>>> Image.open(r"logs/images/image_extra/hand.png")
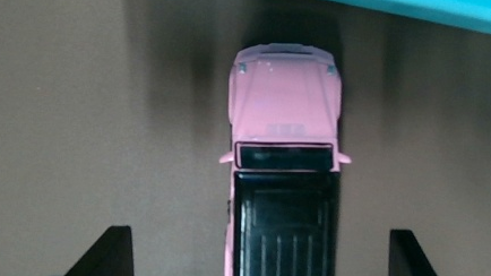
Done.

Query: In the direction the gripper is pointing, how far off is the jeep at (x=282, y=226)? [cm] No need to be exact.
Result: 1 cm
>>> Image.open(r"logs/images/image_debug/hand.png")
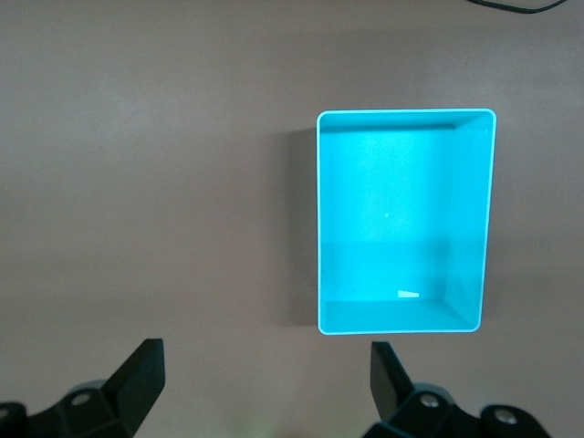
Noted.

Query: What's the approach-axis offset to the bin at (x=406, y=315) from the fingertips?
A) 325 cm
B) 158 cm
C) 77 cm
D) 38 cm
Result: D
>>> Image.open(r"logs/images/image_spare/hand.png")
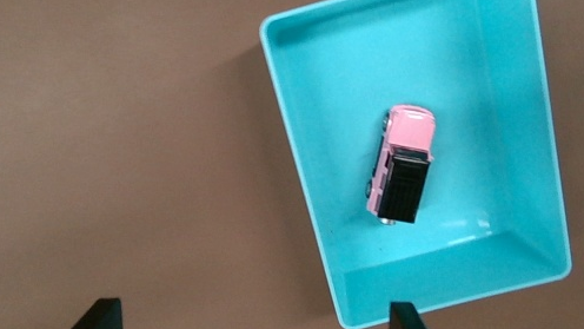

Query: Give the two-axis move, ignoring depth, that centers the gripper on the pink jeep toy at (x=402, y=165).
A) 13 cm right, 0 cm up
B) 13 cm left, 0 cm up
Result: A
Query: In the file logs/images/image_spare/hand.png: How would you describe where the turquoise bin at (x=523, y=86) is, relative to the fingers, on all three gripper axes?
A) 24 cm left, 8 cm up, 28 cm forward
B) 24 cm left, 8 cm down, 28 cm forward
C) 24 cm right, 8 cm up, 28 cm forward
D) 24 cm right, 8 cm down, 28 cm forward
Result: C
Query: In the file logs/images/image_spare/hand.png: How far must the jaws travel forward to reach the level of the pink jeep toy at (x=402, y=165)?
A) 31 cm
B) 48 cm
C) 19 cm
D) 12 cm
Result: A
